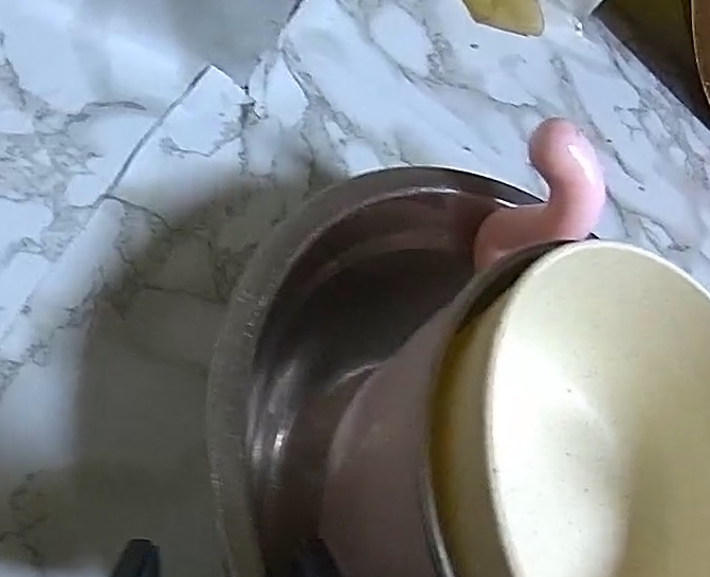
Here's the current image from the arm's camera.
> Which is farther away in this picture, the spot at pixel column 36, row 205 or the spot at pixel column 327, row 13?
The spot at pixel column 327, row 13.
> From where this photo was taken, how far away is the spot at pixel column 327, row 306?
19.9 cm.
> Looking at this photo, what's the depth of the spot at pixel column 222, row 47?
27.9 cm.
